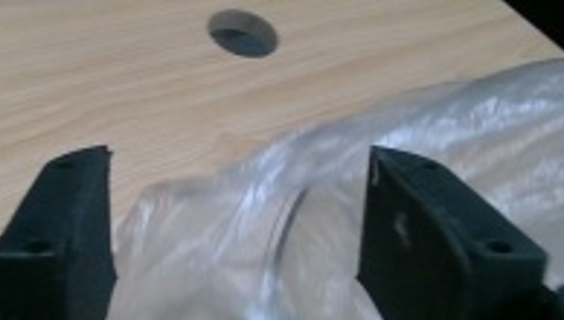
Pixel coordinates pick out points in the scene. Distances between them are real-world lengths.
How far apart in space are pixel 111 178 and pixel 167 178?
3.0 centimetres

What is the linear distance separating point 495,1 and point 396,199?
1.680ft

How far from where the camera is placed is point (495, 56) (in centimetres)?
50.8

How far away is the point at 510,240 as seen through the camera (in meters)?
0.08

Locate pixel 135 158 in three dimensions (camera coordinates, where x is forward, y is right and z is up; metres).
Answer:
(0.333, -0.080, 0.001)

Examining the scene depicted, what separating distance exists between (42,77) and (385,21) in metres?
0.26

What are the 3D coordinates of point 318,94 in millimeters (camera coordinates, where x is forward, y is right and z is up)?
(415, 21, 42)

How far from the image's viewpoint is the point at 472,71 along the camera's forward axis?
48.6 cm

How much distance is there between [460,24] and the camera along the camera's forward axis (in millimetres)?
524

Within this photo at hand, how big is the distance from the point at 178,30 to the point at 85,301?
1.154 feet

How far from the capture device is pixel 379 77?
447mm

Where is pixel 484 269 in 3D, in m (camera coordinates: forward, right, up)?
(0.077, 0.023, -0.012)

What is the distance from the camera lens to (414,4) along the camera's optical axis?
0.52 m

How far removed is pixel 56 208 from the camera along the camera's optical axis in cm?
8.0

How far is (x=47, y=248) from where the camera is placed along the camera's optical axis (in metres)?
0.07

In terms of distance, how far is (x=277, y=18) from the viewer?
0.46m

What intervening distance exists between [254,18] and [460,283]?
15.29 inches
